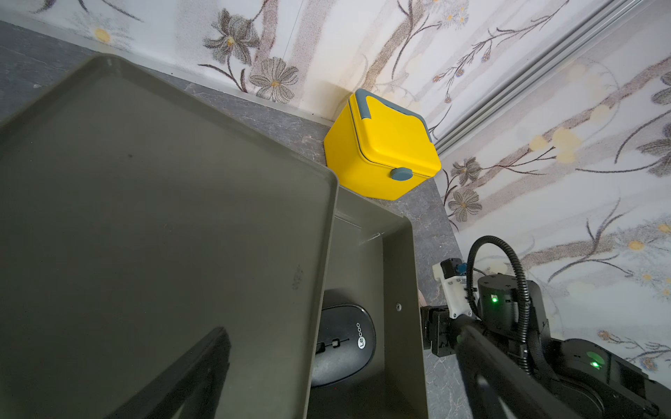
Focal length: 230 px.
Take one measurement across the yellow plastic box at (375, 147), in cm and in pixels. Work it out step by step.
Physical size ≈ 24.7 cm
Opposite edges: (332, 127), (434, 175)
Size in pixels = √((434 - 332)² + (175 - 127)²) = 113 px
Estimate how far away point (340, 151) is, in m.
0.487
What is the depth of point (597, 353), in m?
0.247
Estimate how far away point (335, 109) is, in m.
0.644
